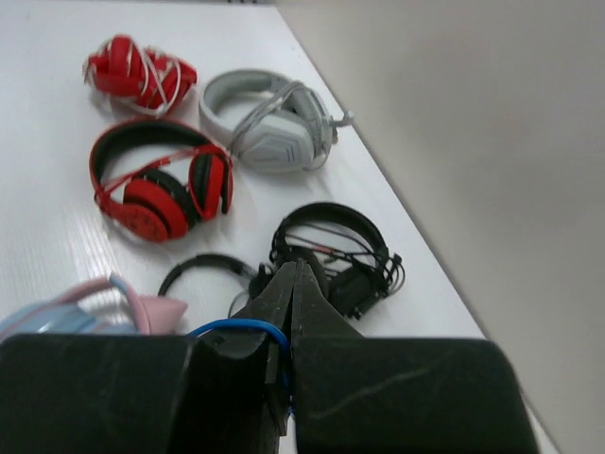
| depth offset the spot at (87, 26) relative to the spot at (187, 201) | 166 millimetres |
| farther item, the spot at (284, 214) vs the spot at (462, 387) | the spot at (284, 214) |
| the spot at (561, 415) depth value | 494 millimetres |
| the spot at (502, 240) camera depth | 502 millimetres |
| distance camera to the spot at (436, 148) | 554 millimetres |
